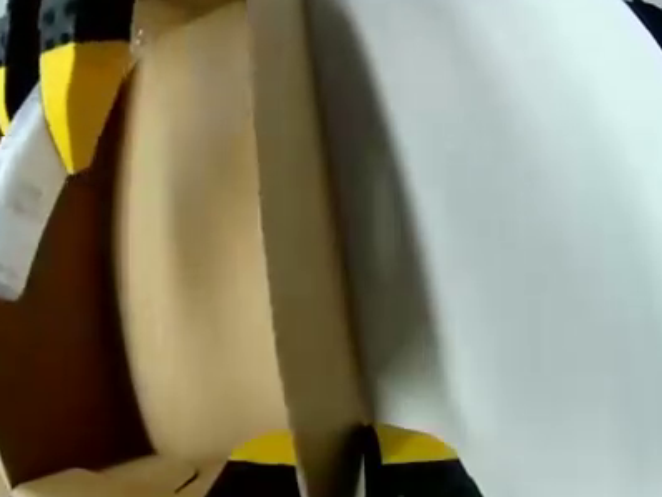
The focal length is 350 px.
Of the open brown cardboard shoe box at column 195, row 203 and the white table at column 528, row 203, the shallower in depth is the white table.
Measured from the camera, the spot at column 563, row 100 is 13.5 centimetres away.
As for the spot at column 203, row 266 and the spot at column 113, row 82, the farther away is the spot at column 203, row 266.
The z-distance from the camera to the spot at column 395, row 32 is 16.3 centimetres.
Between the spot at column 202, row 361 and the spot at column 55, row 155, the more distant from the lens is the spot at column 202, row 361.
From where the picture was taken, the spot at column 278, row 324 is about 7.2 centimetres away.
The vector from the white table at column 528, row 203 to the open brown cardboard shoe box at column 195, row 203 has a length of 16.1 centimetres.
